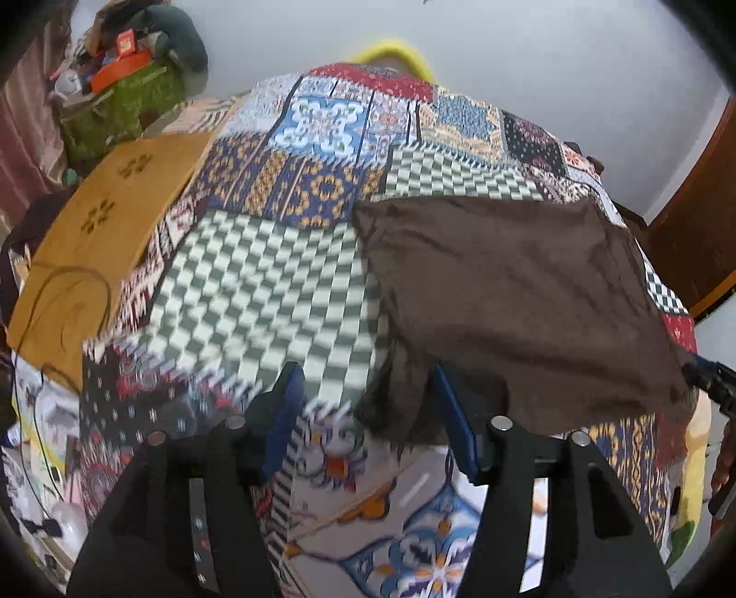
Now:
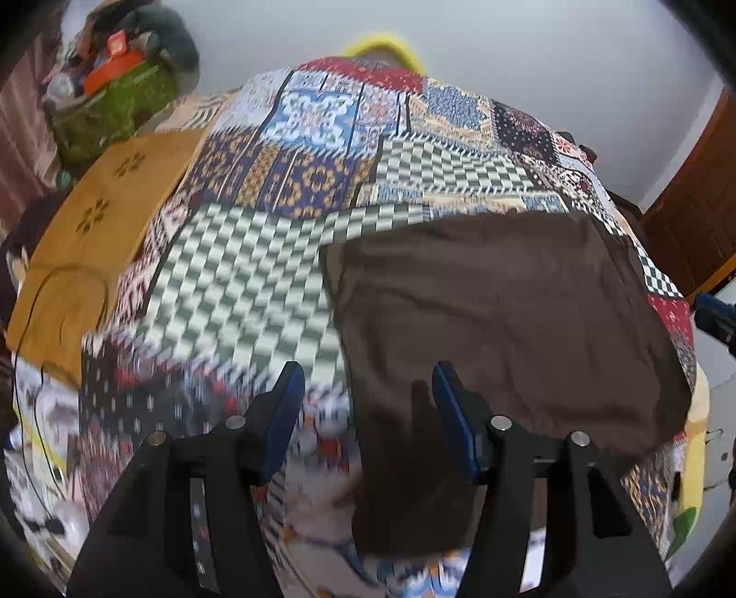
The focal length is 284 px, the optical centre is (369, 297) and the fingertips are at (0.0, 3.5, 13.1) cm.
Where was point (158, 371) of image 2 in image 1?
[161, 382]
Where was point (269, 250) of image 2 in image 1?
[276, 260]
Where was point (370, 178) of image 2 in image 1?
[379, 189]
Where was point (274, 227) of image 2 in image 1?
[281, 236]
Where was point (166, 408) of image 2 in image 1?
[169, 420]
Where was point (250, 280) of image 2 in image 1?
[256, 291]
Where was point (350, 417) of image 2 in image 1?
[358, 435]
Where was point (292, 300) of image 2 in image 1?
[299, 313]
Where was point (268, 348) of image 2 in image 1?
[275, 363]
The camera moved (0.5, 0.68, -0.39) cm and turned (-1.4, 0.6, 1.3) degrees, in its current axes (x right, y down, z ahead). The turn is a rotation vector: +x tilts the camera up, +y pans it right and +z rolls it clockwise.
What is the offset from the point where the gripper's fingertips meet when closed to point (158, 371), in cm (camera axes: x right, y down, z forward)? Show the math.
Match in image 1: (161, 382)
Lens distortion: too large to triangulate
Depth ≈ 16.2 cm
Right of the camera ≈ -15.6 cm
Down from the camera ≈ 5.6 cm
From the fingertips = (right, down, depth) - fingertips = (-15.6, 5.6, 16.2) - (0.0, 3.5, 13.1) = (-15.6, 2.1, 3.1) cm
Between the fingers? no
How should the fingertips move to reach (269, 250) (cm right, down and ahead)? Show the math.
Match in image 1: (276, 260)
Lens distortion: small
Corrected for the turn = (276, 260) rotated by (1.4, -0.6, -1.3) degrees = (271, 255)
Disparity in y = 255 - 250 = 5 px, too small to triangulate
Depth ≈ 28.5 cm
Right of the camera ≈ -10.6 cm
Down from the camera ≈ -4.9 cm
From the fingertips = (right, down, depth) - fingertips = (-10.6, -4.9, 28.5) - (0.0, 3.5, 13.1) = (-10.6, -8.4, 15.4) cm
Between the fingers? no
